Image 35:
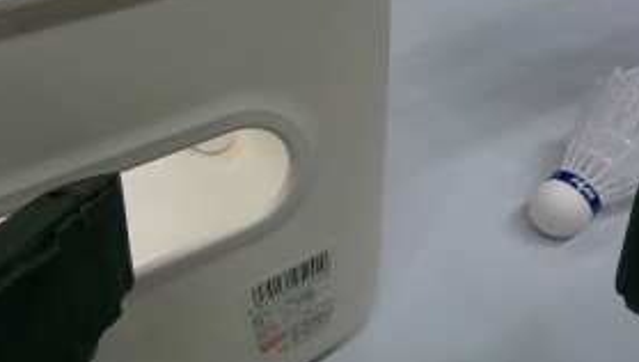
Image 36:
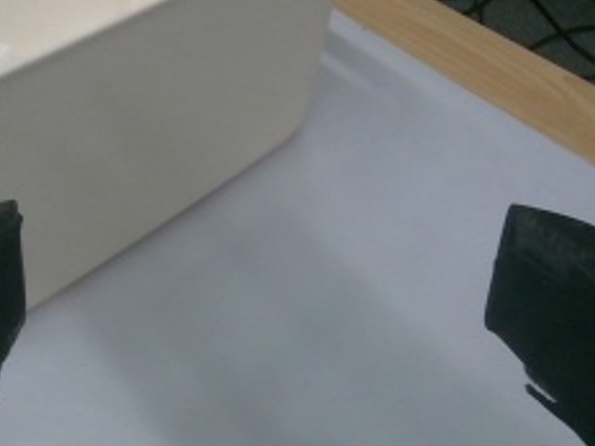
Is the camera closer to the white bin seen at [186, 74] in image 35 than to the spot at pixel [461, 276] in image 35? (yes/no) yes
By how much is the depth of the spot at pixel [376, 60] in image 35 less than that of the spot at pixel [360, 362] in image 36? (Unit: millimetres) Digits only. 148
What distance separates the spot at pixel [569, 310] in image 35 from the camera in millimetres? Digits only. 195
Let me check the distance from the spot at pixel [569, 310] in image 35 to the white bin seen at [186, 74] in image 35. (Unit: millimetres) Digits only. 175
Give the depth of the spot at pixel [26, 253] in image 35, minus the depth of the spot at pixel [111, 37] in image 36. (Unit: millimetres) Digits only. -105
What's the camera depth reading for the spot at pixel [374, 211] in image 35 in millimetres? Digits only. 156
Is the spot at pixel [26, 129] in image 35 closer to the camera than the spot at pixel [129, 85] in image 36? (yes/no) yes
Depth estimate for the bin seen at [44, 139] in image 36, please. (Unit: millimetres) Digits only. 181
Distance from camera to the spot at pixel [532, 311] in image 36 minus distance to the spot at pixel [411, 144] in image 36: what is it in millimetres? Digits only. -268
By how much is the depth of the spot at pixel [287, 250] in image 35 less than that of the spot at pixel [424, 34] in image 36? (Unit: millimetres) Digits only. 320
